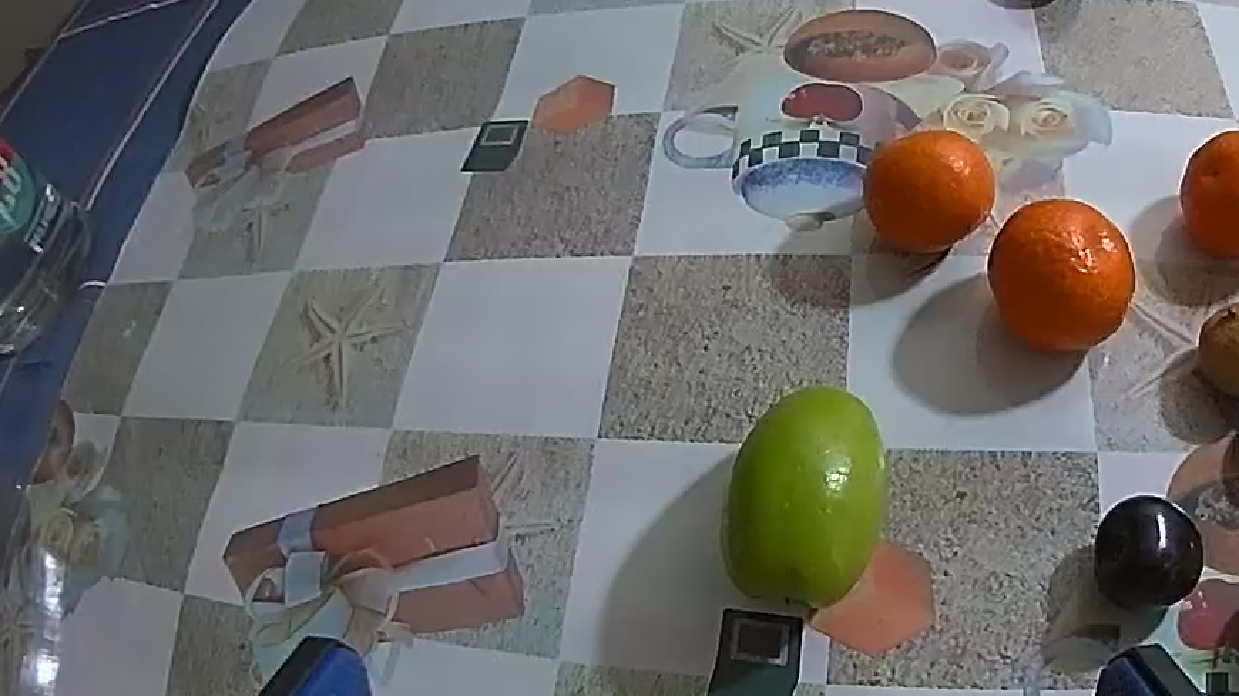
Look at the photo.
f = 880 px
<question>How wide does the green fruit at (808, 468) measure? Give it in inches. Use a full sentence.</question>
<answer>Width-wise, the green fruit at (808, 468) comes in at 1.4 inches.</answer>
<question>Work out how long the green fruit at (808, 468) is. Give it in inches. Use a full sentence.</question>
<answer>The estimate for the length of the green fruit at (808, 468) is 2.0 inches.</answer>
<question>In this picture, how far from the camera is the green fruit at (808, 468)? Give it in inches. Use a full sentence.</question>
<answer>The camera sees the green fruit at (808, 468) at a depth of 7.5 inches.</answer>
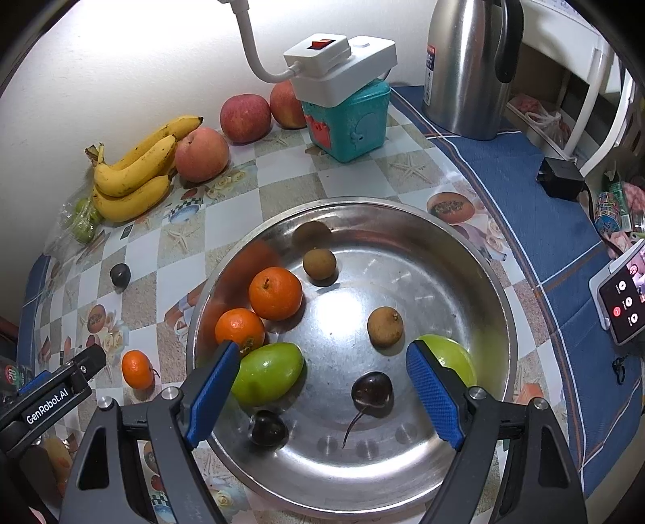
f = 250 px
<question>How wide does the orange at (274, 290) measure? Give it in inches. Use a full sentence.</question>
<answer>Width-wise, the orange at (274, 290) comes in at 1.5 inches.</answer>
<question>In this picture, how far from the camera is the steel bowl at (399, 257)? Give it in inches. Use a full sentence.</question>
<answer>The camera sees the steel bowl at (399, 257) at a depth of 7.8 inches.</answer>
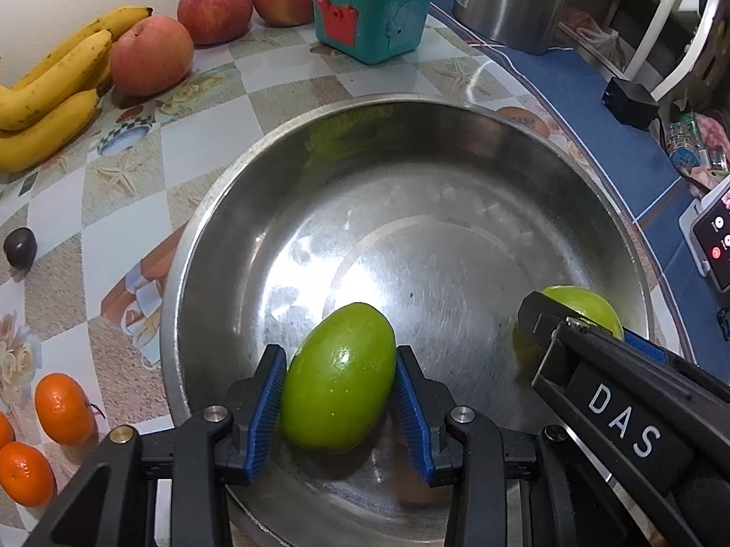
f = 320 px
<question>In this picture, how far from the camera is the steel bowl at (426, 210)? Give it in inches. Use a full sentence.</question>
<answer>The camera sees the steel bowl at (426, 210) at a depth of 6.5 inches.</answer>
